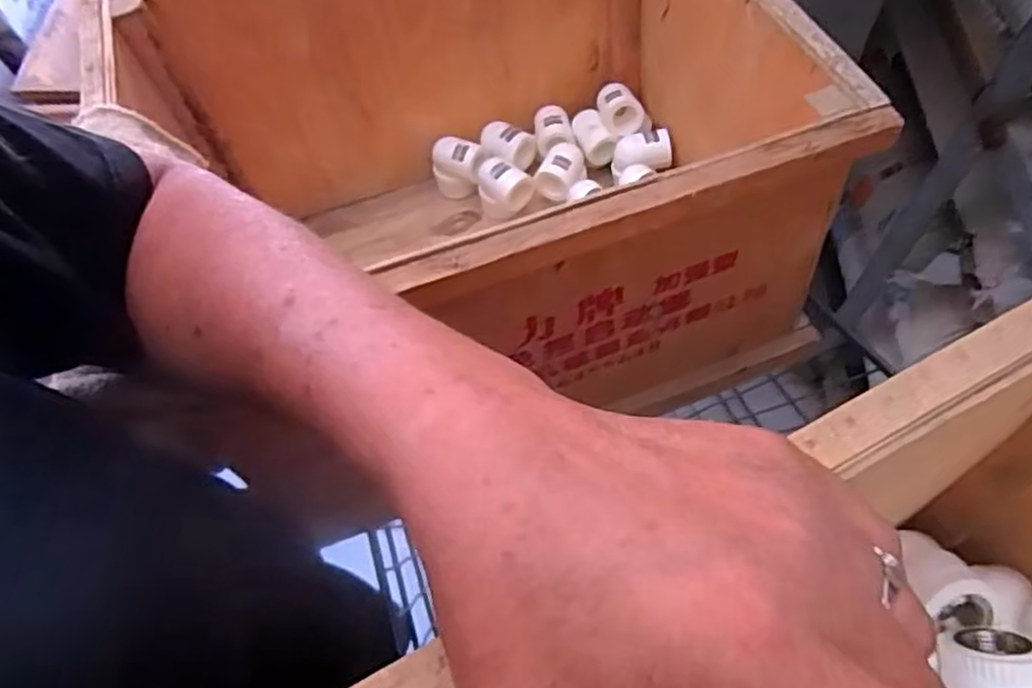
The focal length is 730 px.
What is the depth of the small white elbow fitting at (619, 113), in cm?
67.0
